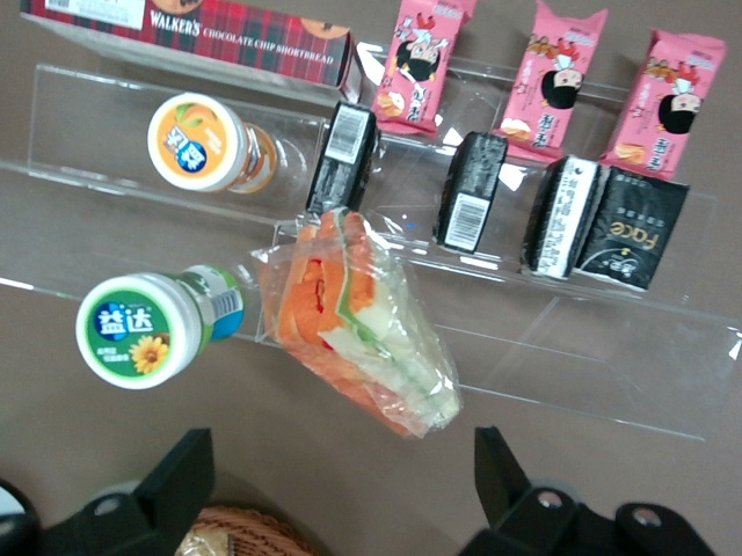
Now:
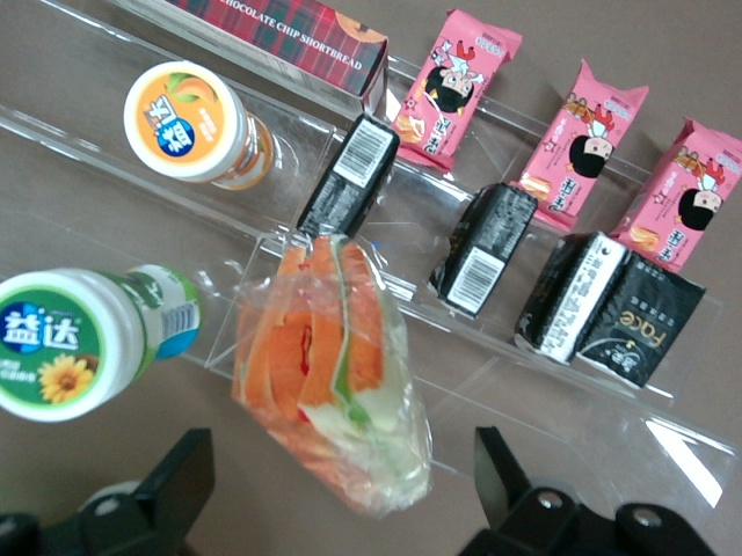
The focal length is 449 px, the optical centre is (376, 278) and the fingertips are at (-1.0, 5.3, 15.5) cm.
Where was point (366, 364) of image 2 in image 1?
[361, 290]
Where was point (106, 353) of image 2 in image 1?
[173, 330]
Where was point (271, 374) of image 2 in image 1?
[296, 317]
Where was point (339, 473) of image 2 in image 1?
[373, 396]
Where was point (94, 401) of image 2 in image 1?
[173, 367]
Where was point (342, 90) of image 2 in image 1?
[321, 85]
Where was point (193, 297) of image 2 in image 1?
[233, 284]
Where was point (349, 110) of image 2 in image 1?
[333, 100]
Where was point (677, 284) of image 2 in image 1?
[659, 187]
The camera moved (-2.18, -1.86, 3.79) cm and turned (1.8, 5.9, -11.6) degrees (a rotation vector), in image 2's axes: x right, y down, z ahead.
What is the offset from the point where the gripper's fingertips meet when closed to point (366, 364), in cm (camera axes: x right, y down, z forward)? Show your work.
Match in image 1: (361, 290)
Lens distortion: small
With the camera's turn undone = (361, 290) rotated by (-1.8, -5.9, 11.6) degrees = (311, 296)
Disparity in y = 296 − 364 = -68 px
Pixels from centre = 296 − 278 = 18 px
Depth = (focal length × move down − pixels from centre × move ahead) ÷ disparity = (449 × (-1.86) − 18 × 3.79) ÷ (-68) = (-835.14 − 68.22) ÷ (-68) = -903.36 ÷ (-68) = 13.3 cm
Right of the camera = (x − centre x) × depth ÷ focal length = (366 − 376) × 13.3 ÷ 449 = -0.3 cm
Down from the camera = (y − centre y) × depth ÷ focal length = (364 − 278) × 13.3 ÷ 449 = 2.5 cm
Offset = (right, down, depth) − fingertips = (-0.3, 2.5, 13.3) − (-1.0, 5.3, 15.5) = (0.7, -2.8, -2.2) cm
Between the fingers? no
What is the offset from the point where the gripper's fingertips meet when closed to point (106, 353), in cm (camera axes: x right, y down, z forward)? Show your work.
Match in image 1: (173, 330)
Lens distortion: small
With the camera's turn undone = (173, 330) rotated by (-1.8, -5.9, 11.6) degrees = (106, 298)
Disparity in y = 298 − 353 = -55 px
Pixels from centre = 298 − 278 = 20 px
Depth = (focal length × move down − pixels from centre × move ahead) ÷ disparity = (449 × (-1.86) − 20 × 3.79) ÷ (-55) = (-835.14 − 75.8) ÷ (-55) = -910.94 ÷ (-55) = 16.6 cm
Right of the camera = (x − centre x) × depth ÷ focal length = (106 − 376) × 16.6 ÷ 449 = -10.0 cm
Down from the camera = (y − centre y) × depth ÷ focal length = (353 − 278) × 16.6 ÷ 449 = 2.8 cm
Offset = (right, down, depth) − fingertips = (-10.0, 2.8, 16.6) − (-1.0, 5.3, 15.5) = (-9.0, -2.5, 1.1) cm
Between the fingers? no
